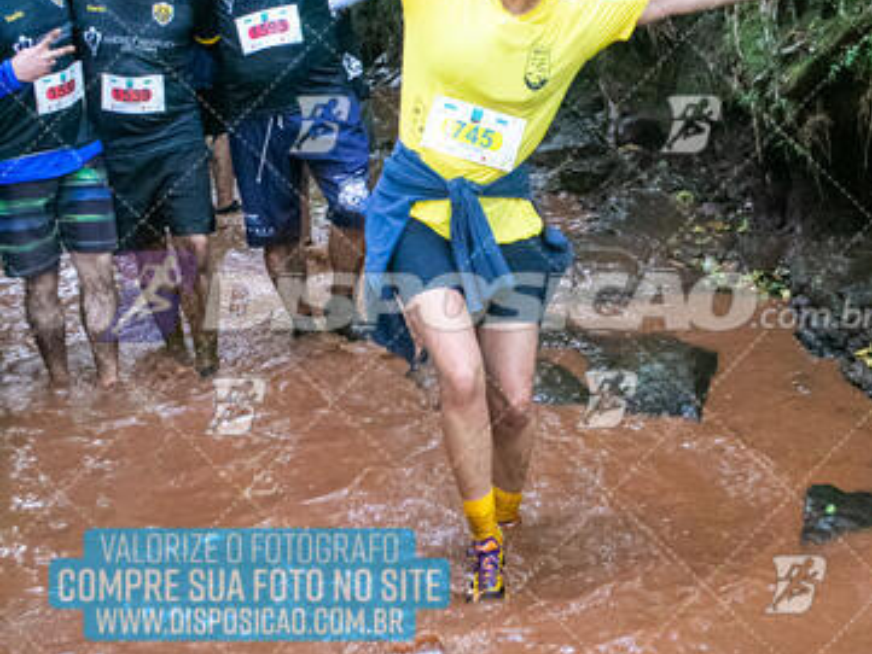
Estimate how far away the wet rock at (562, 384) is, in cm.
465.6
